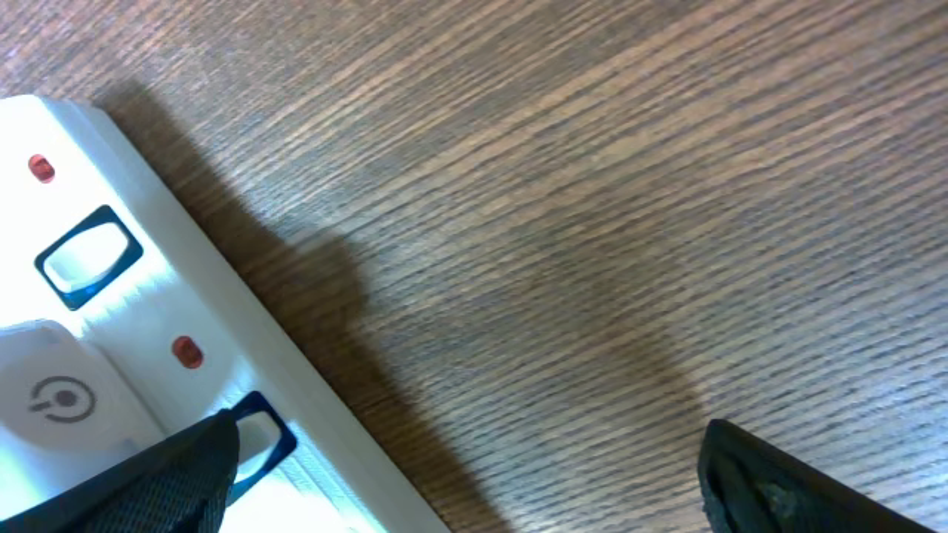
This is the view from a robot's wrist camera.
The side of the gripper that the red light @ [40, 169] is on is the left.
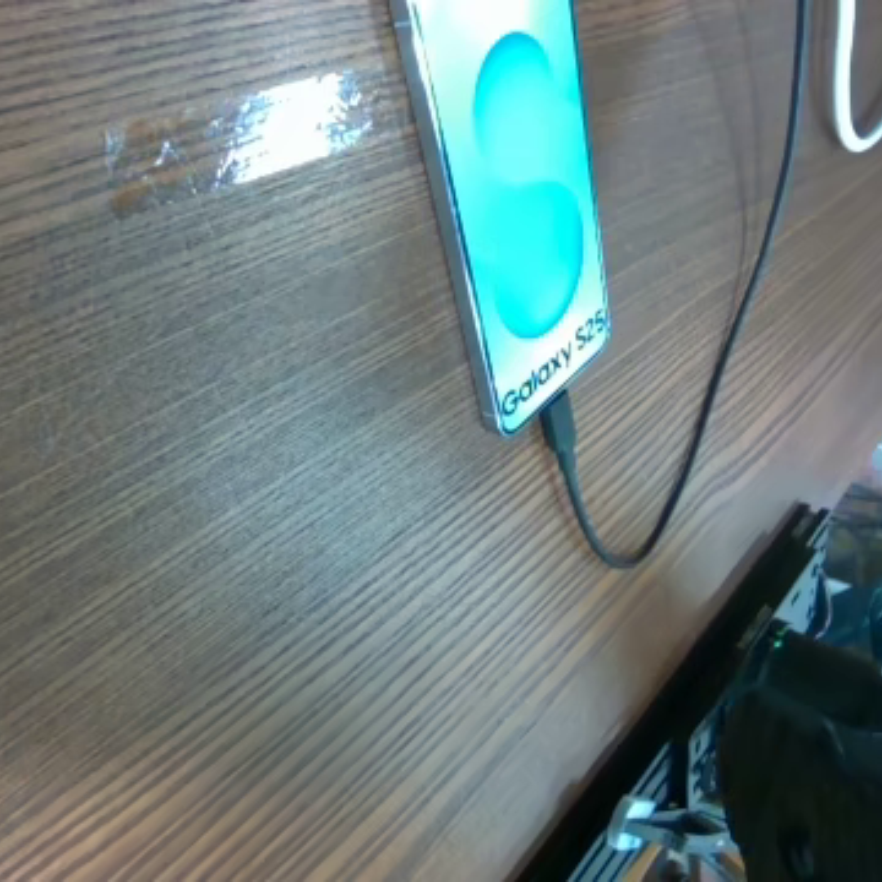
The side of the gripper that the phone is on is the right.
